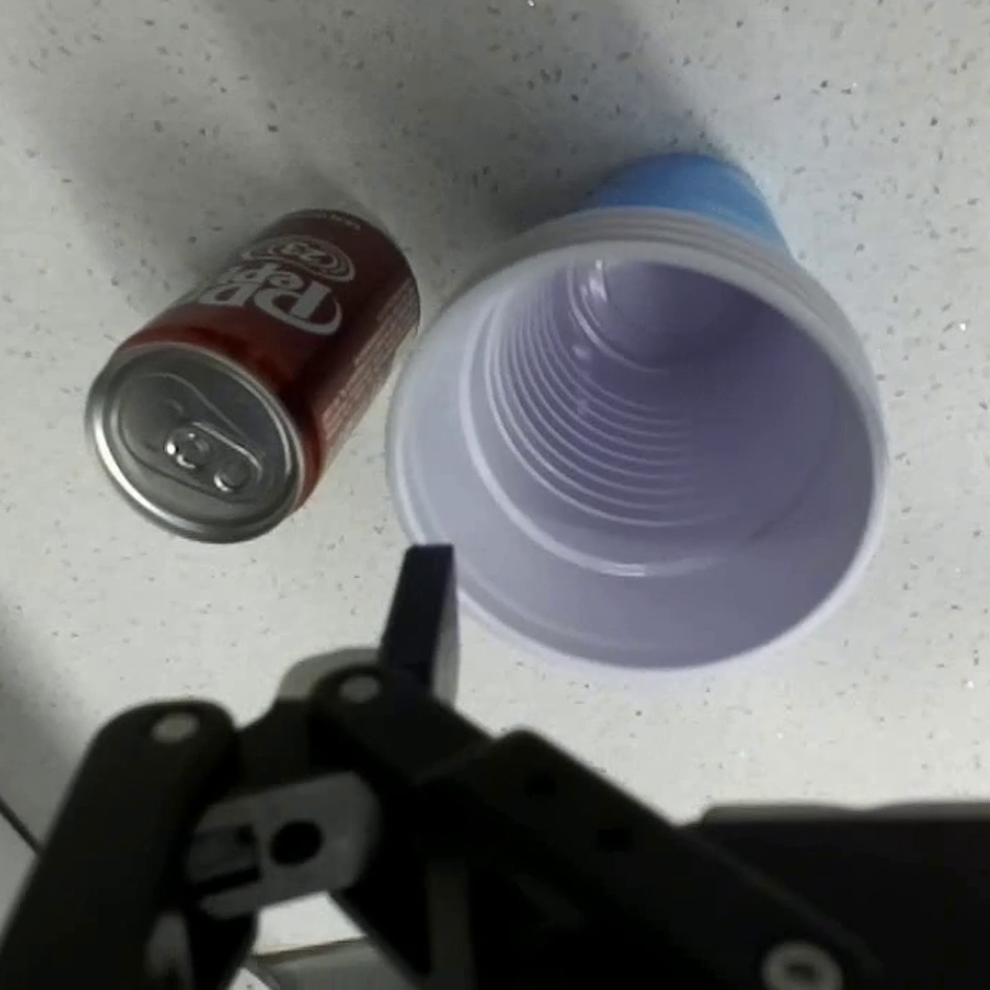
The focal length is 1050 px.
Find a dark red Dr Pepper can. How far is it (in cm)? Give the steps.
Location: (288, 346)
Endpoints: (196, 291), (328, 456)
Size in pixels = sqrt((328 - 196)^2 + (456 - 291)^2) = 211 px
True size: about 5.4 cm
Distance from the camera = focal length * true size / size in pixels = 1050 * 5.4 / 211 = 26.9 cm
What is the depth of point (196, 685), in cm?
44.4
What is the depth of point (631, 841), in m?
0.085
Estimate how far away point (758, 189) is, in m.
0.301
